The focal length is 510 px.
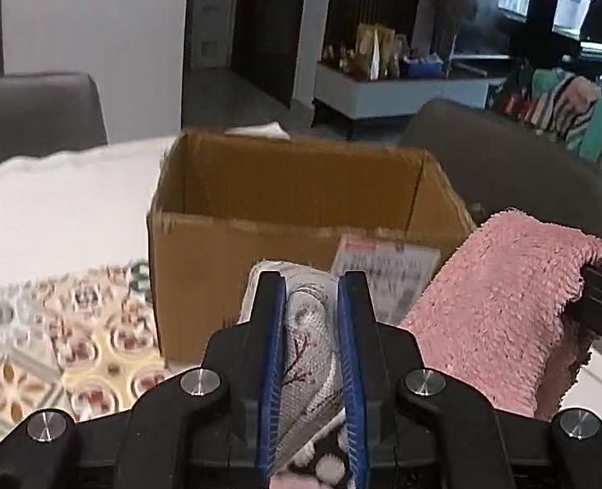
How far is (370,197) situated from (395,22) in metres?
2.713

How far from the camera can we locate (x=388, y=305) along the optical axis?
376 mm

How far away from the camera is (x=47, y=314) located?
1.416 feet

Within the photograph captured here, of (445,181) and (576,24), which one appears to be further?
(576,24)

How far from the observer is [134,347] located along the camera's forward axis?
0.419m

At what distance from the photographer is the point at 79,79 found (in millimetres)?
703

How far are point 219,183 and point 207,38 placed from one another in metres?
3.438

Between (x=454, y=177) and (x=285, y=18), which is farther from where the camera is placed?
(x=285, y=18)

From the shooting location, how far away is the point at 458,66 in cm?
292.6

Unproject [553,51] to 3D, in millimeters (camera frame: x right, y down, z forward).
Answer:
(1948, -1419, 3313)

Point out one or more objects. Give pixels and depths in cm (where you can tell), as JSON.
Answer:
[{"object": "towel", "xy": [498, 323]}, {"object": "open cardboard box", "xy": [235, 258], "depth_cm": 34.3}, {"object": "grey printed cloth", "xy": [309, 356]}]

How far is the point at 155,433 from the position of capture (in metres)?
0.068

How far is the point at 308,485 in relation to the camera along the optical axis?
0.274 m

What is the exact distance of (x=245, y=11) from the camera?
133.01 inches

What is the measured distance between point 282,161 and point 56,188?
0.342 meters

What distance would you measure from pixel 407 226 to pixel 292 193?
12.1 centimetres

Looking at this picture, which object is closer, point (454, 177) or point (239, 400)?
point (239, 400)

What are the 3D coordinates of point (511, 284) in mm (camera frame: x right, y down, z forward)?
(71, 15, 161)
